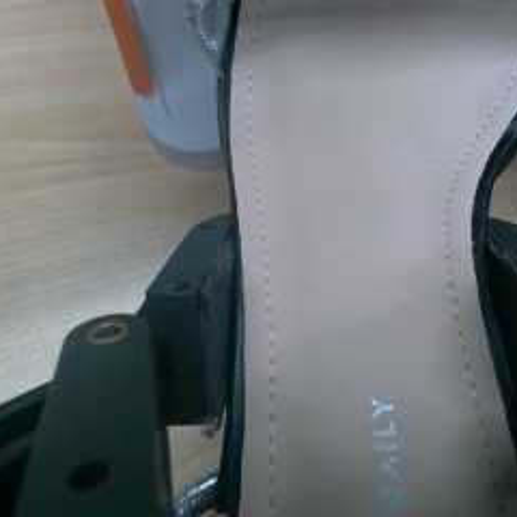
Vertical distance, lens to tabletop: 167 millimeters
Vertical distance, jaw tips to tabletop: 69 millimeters
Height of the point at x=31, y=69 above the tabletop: 0 millimeters
